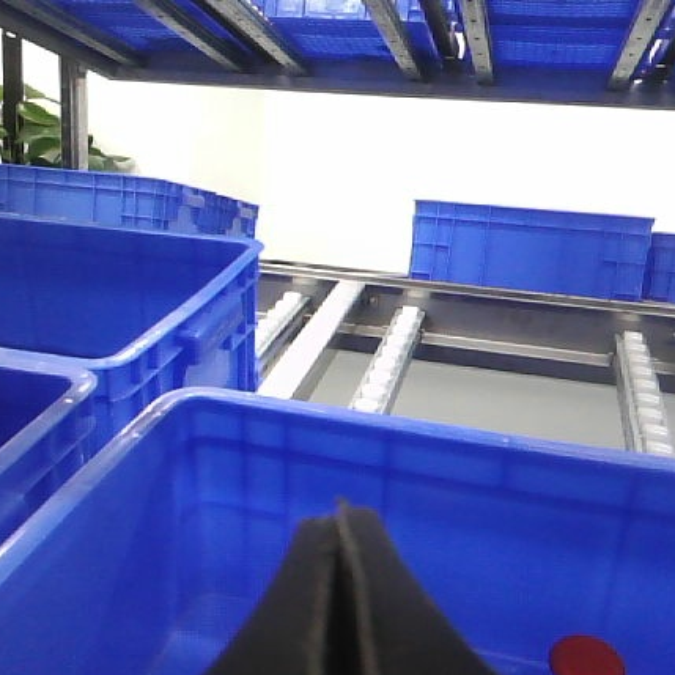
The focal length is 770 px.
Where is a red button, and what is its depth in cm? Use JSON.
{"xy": [587, 667], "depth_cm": 39.2}
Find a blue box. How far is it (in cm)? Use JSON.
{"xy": [507, 247], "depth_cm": 124.3}
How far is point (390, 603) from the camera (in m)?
0.086
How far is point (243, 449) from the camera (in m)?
0.475
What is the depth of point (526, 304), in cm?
104.4
